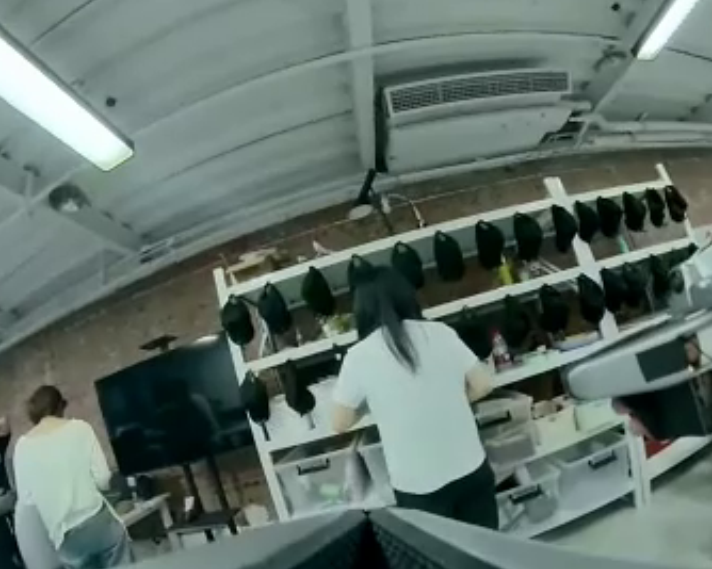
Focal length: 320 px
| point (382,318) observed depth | 1046mm. |
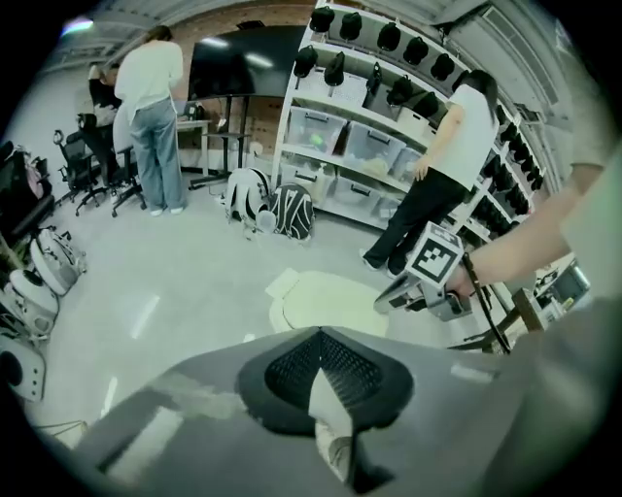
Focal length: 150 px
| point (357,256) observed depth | 1190mm. |
